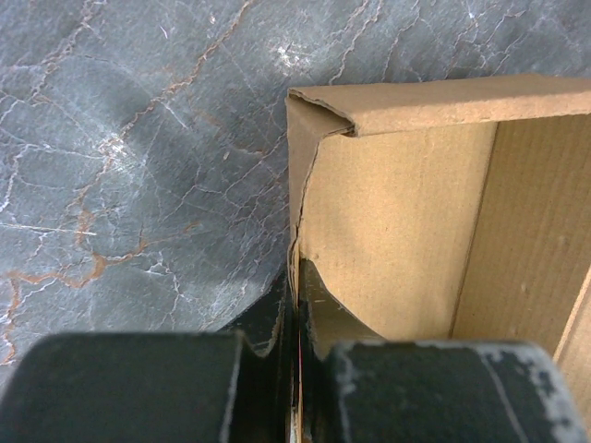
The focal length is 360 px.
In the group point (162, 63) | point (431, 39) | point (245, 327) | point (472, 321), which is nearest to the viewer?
point (245, 327)

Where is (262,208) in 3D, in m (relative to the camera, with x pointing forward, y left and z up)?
(0.137, 0.014, 0.005)

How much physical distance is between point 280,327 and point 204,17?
3.55 inches

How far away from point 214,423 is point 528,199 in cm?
14.9

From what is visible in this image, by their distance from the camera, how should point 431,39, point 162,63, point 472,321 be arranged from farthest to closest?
point 472,321, point 431,39, point 162,63

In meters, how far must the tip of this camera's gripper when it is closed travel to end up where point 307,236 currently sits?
0.01

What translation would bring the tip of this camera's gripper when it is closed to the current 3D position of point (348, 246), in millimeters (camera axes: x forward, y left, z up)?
(3, -22, 9)

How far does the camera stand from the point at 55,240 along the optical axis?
120 millimetres

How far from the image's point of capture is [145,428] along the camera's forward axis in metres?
0.03

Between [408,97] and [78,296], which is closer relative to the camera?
[408,97]

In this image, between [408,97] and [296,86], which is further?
[296,86]

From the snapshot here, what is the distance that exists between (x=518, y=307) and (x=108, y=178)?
0.17 meters

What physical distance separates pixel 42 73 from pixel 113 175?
3.3 cm

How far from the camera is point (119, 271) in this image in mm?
131

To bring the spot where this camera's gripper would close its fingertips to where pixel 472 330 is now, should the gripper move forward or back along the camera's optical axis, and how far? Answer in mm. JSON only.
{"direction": "forward", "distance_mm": 33}

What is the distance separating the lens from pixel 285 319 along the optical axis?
8.9cm

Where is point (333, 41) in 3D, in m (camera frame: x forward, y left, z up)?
(0.119, -0.011, 0.059)

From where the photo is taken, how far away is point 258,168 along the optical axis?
0.13 metres

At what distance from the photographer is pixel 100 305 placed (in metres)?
0.13

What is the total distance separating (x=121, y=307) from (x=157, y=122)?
72 millimetres

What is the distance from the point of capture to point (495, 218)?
0.514ft

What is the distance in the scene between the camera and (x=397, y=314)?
7.02 inches

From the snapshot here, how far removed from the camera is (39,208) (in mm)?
114

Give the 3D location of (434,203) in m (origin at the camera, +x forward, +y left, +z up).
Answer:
(0.155, -0.057, 0.008)

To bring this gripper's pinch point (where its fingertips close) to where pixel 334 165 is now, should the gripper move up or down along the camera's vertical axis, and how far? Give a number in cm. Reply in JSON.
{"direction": "up", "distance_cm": 4.0}

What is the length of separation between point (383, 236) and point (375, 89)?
0.06m

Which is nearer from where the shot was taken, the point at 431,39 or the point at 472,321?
the point at 431,39
